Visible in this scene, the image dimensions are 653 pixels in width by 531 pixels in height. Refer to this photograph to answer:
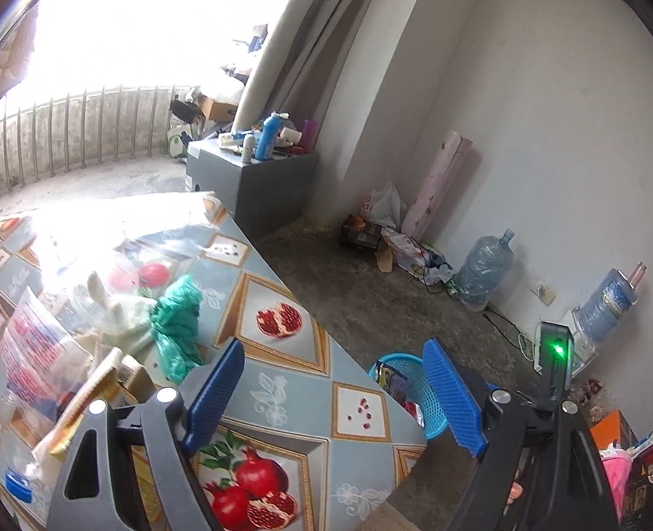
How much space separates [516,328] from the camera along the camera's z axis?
1.392m

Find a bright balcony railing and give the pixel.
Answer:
(70,129)

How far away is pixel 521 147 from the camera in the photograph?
44.89 inches

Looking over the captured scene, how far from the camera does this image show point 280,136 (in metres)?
1.149

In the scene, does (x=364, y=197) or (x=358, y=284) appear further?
(x=364, y=197)

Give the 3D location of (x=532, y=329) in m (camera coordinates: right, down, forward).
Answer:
(1.332, 0.399, 1.323)

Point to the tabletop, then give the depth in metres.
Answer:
(287, 372), 0.274 metres

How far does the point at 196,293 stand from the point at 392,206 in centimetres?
147.1

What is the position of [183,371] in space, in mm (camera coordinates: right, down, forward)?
(-121, 88, 190)

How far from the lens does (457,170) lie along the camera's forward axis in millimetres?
1452

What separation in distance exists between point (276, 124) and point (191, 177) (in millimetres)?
445

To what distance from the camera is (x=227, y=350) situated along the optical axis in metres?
0.099

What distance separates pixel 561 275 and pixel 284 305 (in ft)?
5.472

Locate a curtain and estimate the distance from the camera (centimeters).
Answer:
[313,46], 104.1 centimeters

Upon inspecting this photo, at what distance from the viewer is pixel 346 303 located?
43.45 inches

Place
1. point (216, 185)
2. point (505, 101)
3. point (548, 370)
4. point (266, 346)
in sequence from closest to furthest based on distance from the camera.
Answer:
point (548, 370), point (266, 346), point (216, 185), point (505, 101)

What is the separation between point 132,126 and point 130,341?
83.57 inches

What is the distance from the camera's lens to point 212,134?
131.0cm

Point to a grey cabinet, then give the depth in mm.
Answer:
(265, 185), 1060 mm

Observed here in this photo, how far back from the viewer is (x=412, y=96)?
4.083 ft

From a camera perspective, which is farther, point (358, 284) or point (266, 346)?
point (358, 284)
